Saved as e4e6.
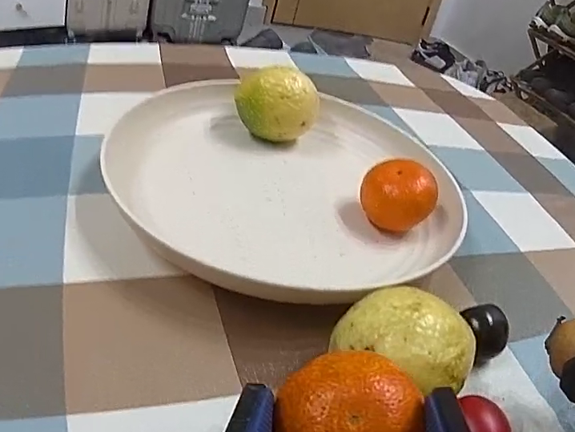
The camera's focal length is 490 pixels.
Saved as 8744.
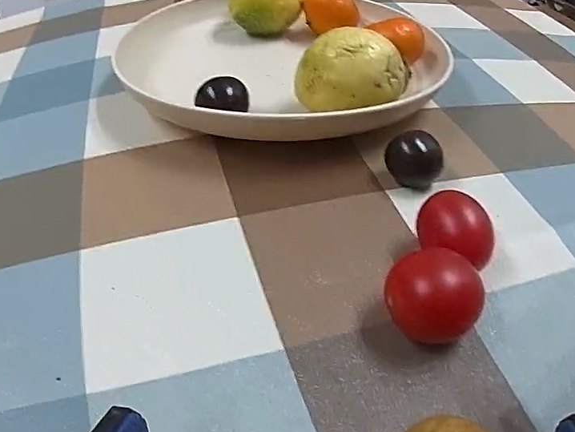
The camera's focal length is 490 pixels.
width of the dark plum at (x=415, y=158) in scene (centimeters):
2.9
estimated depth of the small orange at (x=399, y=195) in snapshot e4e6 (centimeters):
28.3
